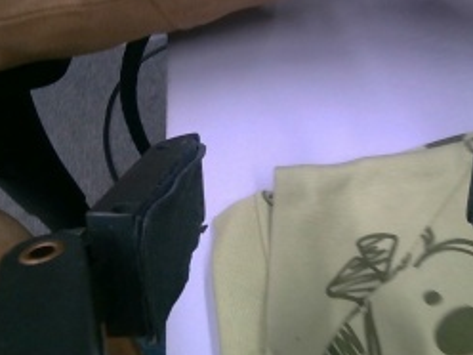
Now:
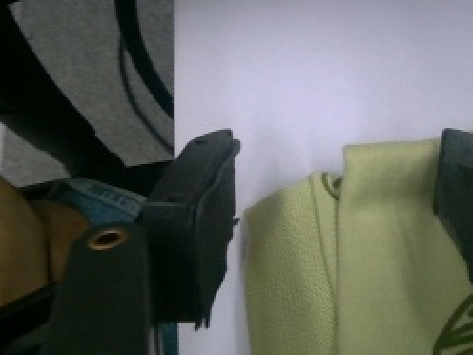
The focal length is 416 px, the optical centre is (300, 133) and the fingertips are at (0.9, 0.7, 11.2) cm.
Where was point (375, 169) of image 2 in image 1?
[298, 185]
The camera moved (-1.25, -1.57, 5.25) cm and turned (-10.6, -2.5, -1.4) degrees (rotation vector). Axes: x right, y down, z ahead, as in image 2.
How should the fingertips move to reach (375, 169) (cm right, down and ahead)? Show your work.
Match in image 1: (298, 185)
Lens distortion: small
With the camera's turn undone = (298, 185) rotated by (10.6, 2.5, 1.4) degrees = (316, 108)
Disparity in y = 108 - 169 = -61 px
Pixels from centre = 108 - 133 = -25 px
Depth = (focal length · move down - pixels from centre · move ahead) / disparity = (416 · (-1.57) - (-25) · 5.25) / (-61) = (-653.12 - (-131.25)) / (-61) = -521.87 / (-61) = 8.6 cm
Right of the camera = (x - centre x) · depth / focal length = (375 - 300) · 8.6 / 416 = 1.6 cm
Down from the camera = (y - centre y) · depth / focal length = (169 - 133) · 8.6 / 416 = 0.7 cm
From the fingertips = (right, down, depth) - fingertips = (1.6, 0.7, 8.6) - (0.9, 0.7, 11.2) = (0.7, 0.0, -2.6) cm
Between the fingers? maybe
